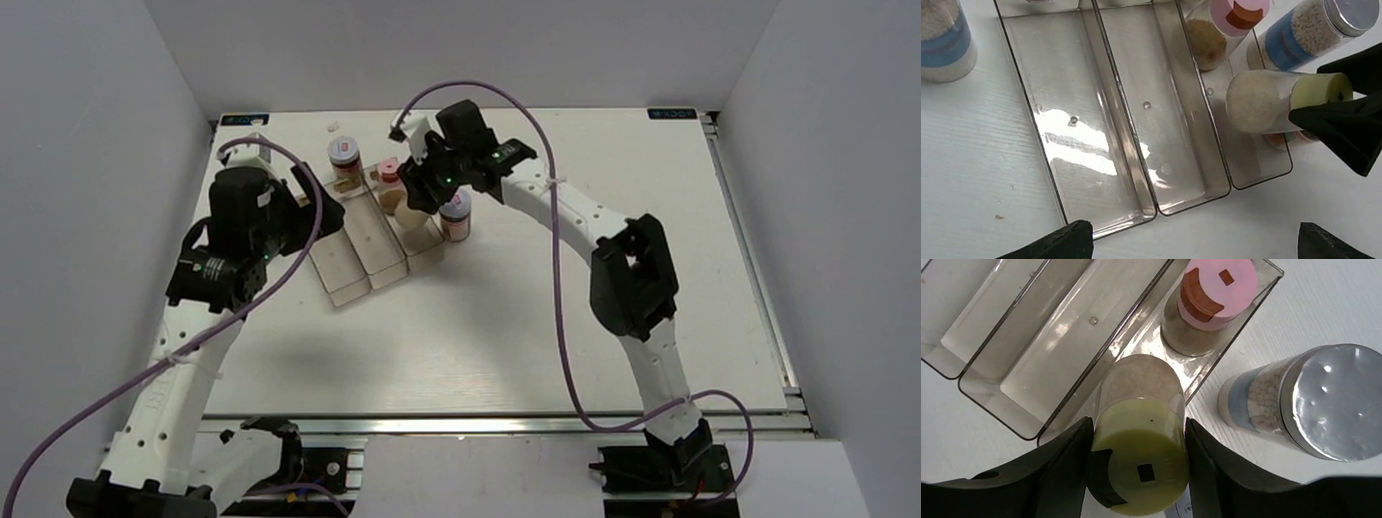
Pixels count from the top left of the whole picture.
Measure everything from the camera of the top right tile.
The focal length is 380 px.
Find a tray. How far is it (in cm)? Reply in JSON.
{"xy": [1098, 145], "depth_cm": 38.3}
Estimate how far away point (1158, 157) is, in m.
0.406
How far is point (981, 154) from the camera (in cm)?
33.9
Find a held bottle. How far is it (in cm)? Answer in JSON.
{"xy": [1277, 102], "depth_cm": 33.2}
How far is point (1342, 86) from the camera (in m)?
0.307
